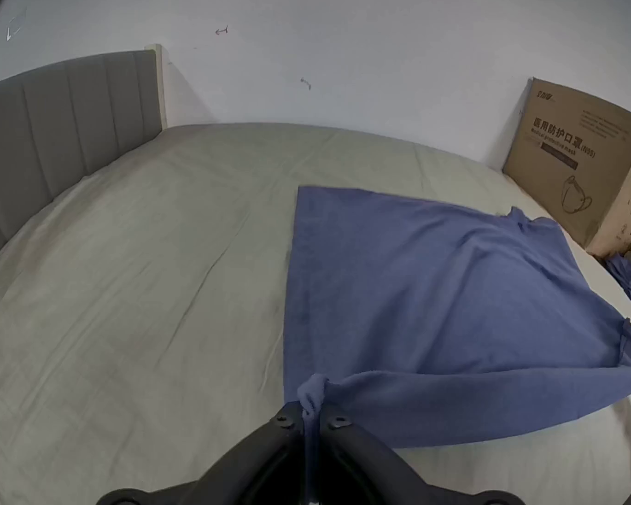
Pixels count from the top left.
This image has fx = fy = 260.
Estimate depth: point (164, 168). Use cm. Roughly is fine. Format: JSON -> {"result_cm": 52}
the depth at point (291, 450) in cm? Roughly is fine. Format: JSON -> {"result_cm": 7}
which is deeper point (467, 314) or point (258, 106)
Format: JSON -> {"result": "point (258, 106)"}
Estimate how far from the lens point (467, 459) is. Use cm. Roughly is fine. Format: JSON -> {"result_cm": 13}
Can you estimate how far point (323, 416) is from point (467, 459) in cm? Roughly is fine. Format: JSON -> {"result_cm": 16}
How far is point (291, 450) to point (258, 106) in cm? Roughly is fine. Format: JSON -> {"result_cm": 110}
